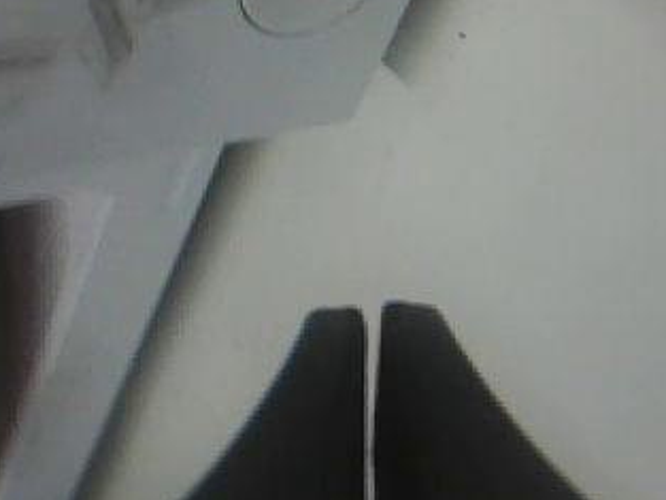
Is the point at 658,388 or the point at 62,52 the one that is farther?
the point at 658,388

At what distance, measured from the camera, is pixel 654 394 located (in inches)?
8.30

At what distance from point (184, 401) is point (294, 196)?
0.10 meters

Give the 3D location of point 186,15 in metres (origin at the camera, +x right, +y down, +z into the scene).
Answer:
(-0.025, -0.040, 0.179)

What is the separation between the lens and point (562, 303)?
223 millimetres

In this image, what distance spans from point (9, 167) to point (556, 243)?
109 mm

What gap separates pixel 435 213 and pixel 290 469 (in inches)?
6.52

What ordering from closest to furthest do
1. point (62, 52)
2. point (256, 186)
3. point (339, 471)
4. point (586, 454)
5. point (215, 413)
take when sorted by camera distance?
1. point (339, 471)
2. point (62, 52)
3. point (586, 454)
4. point (256, 186)
5. point (215, 413)

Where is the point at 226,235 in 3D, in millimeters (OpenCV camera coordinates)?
(-31, -5, 315)

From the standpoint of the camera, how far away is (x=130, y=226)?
27.7 cm

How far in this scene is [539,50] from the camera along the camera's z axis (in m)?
0.21

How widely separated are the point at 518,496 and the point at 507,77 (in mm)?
152

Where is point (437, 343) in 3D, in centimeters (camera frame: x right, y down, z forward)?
(1.0, 0.9, 10.7)

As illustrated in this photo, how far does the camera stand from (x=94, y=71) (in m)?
0.15

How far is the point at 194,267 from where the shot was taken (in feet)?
1.09

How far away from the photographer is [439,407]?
95mm

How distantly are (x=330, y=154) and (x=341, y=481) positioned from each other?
7.42 inches

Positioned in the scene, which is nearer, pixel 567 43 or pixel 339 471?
pixel 339 471

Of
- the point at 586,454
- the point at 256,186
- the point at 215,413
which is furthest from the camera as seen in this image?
the point at 215,413

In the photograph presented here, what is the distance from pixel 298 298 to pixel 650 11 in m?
0.14

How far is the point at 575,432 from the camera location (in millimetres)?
228

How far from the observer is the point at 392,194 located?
10.12 inches

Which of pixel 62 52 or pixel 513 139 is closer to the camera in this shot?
pixel 62 52
